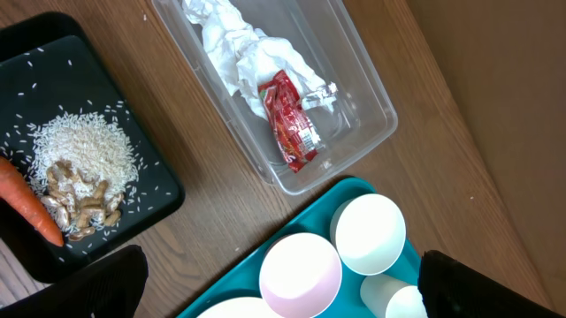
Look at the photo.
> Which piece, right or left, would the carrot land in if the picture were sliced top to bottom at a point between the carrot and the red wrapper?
Left
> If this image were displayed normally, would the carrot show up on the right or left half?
Left
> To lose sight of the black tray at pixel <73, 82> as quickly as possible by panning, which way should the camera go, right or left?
Right
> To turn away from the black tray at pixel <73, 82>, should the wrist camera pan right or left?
Right
